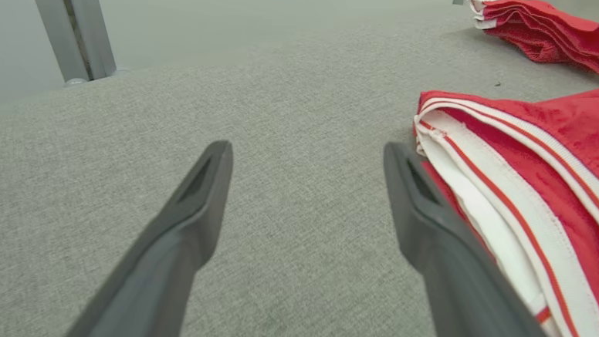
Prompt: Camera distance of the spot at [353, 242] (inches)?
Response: 7.3

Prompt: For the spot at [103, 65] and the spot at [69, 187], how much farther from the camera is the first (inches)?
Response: 14.9

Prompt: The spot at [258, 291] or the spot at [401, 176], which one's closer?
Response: spot at [401, 176]

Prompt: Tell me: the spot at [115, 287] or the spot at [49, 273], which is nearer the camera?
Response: spot at [115, 287]

